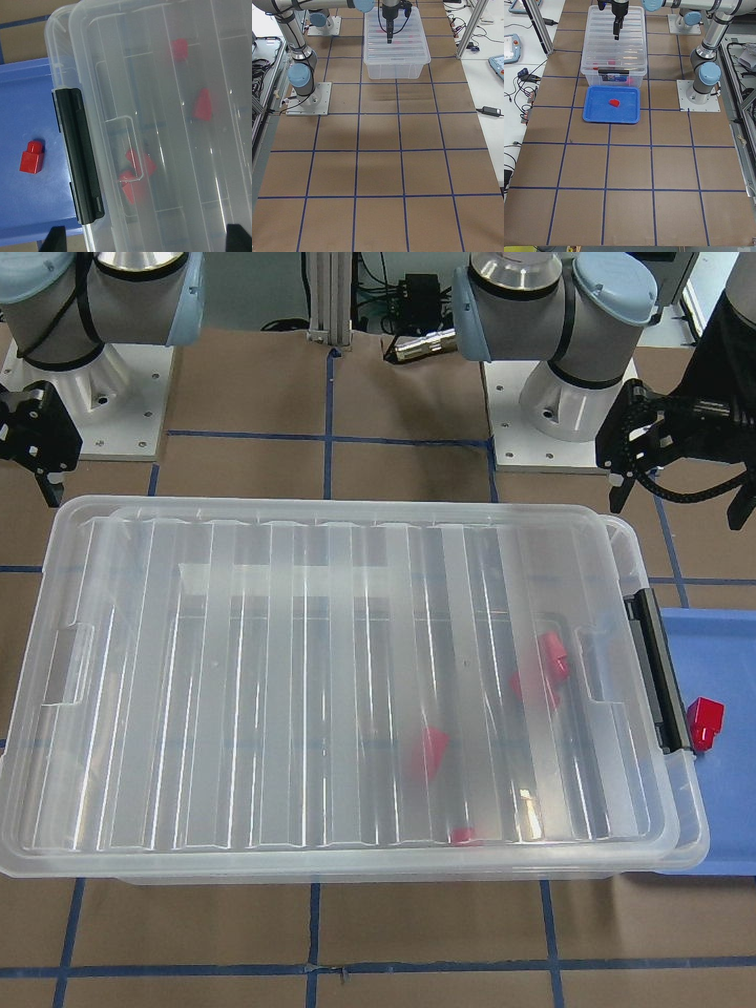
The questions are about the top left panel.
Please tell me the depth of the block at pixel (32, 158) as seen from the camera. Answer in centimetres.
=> Roughly 48.2 cm.
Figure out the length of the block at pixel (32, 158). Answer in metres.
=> I'd say 0.062 m.
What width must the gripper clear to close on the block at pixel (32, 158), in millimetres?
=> It measures about 38 mm.
